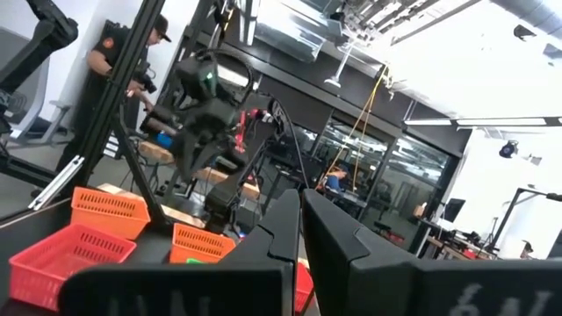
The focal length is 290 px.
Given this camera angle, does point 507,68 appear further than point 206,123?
Yes

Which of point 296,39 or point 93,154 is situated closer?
point 93,154

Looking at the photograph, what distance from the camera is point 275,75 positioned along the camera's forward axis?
13.677 feet

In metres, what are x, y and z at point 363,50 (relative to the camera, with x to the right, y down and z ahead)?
(1.089, -1.355, 3.673)

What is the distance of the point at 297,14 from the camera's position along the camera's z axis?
10.736ft

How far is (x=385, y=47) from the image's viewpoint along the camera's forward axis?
3.525 meters

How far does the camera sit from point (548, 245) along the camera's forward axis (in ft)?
9.543

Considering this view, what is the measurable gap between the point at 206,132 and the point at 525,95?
13.147 feet

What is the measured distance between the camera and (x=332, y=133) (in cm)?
422.1

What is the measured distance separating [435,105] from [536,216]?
6.173 feet

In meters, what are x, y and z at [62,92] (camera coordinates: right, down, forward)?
(-1.756, -0.512, 2.297)

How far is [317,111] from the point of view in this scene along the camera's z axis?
13.799 ft

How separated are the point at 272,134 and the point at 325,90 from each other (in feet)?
11.831

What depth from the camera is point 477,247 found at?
3.035 meters

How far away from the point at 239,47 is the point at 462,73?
2.926 metres

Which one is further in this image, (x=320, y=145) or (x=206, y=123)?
(x=320, y=145)

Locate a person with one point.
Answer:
[140,61]

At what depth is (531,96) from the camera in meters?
3.127
